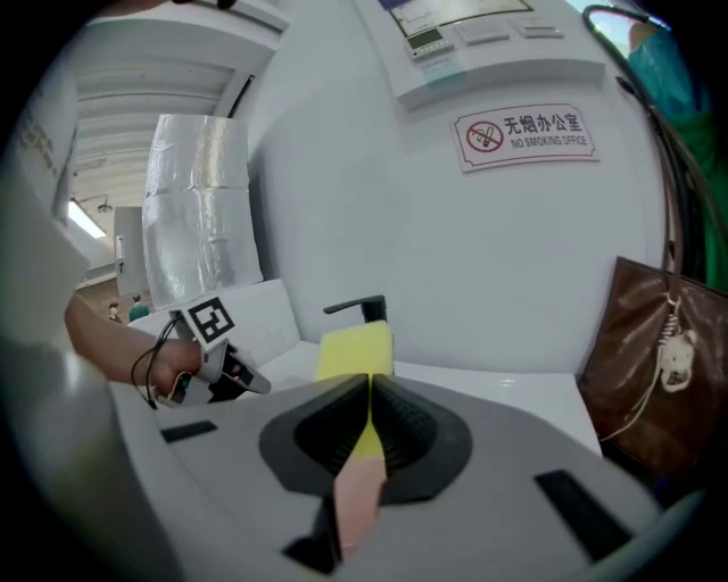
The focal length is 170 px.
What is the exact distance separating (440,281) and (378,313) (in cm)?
13.8

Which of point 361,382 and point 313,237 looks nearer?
point 361,382

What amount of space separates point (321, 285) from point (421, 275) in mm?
295

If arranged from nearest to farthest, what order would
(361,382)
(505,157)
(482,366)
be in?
(361,382) < (505,157) < (482,366)

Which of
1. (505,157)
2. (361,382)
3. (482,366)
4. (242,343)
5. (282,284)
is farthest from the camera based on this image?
(282,284)

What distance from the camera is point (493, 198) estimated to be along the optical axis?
23.1 cm

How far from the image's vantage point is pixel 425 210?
0.30 m

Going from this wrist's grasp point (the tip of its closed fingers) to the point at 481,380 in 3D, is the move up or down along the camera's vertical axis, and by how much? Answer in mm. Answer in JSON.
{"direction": "down", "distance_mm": 110}

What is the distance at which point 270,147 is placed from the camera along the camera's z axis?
1.730 ft

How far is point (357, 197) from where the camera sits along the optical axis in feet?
1.22

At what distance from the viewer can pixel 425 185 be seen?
289 millimetres

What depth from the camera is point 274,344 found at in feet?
1.65

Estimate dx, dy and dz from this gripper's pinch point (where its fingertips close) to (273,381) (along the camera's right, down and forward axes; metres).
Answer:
(-0.236, 0.180, 0.269)

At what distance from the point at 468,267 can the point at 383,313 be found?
0.17 meters

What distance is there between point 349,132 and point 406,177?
21.4 cm

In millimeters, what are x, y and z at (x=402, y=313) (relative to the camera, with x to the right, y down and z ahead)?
(74, 51, 373)

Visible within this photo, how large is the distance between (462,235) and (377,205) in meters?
0.19

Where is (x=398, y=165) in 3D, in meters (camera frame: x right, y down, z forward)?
(0.061, -0.257, 0.305)

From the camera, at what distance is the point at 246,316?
1.475ft

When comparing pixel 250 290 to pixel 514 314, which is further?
pixel 250 290

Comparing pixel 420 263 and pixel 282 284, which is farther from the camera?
pixel 282 284

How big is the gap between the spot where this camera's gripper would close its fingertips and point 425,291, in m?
0.26

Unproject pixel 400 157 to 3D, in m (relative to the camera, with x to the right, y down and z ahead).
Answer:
(0.066, -0.273, 0.298)

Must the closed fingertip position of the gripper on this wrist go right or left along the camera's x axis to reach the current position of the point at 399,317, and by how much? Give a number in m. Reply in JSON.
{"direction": "right", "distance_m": 0.077}

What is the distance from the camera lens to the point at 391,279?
1.215ft

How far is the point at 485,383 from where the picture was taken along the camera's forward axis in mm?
248

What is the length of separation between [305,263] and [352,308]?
0.21 metres
